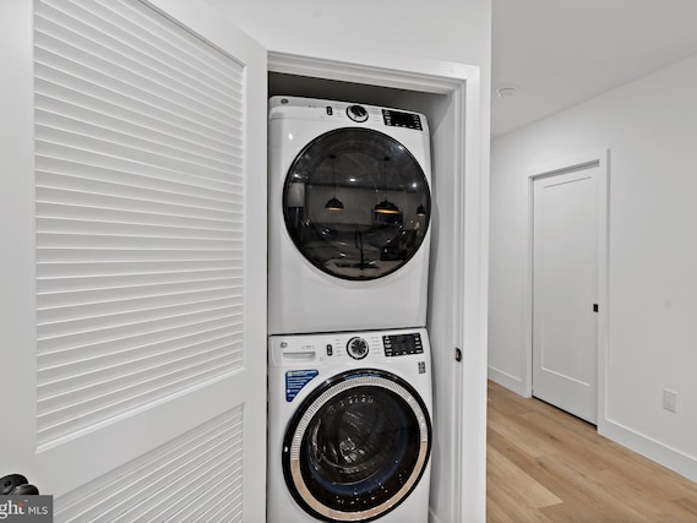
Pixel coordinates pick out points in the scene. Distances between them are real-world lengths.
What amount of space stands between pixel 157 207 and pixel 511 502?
2179 mm

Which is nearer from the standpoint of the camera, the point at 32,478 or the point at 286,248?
the point at 32,478

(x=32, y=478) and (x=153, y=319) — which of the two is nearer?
(x=32, y=478)

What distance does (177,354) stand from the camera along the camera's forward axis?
1084mm

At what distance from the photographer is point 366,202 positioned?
1602 mm

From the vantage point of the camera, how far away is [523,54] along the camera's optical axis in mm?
2374

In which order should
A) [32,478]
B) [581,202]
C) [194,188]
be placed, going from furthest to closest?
[581,202]
[194,188]
[32,478]

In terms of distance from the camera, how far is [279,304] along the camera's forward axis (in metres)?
1.57

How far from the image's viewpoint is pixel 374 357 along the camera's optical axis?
5.36ft

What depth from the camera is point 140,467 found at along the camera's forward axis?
1.00m

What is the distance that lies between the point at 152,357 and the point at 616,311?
2.98m

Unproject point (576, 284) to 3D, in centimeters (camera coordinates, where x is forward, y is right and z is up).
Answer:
(322, 186, -19)

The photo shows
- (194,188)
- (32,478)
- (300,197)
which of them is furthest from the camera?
(300,197)

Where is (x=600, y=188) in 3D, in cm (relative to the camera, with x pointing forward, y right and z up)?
(295, 189, 55)

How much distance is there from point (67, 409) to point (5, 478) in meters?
0.14

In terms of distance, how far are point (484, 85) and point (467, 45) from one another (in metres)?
0.17

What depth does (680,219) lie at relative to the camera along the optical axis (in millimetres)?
2360

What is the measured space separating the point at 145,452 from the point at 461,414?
45.8 inches

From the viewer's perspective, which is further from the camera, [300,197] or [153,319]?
[300,197]

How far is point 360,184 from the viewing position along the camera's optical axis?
160cm

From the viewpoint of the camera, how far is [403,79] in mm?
1558

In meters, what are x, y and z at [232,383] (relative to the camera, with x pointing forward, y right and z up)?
(1.24, -0.35, -0.37)

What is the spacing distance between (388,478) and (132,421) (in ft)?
3.56
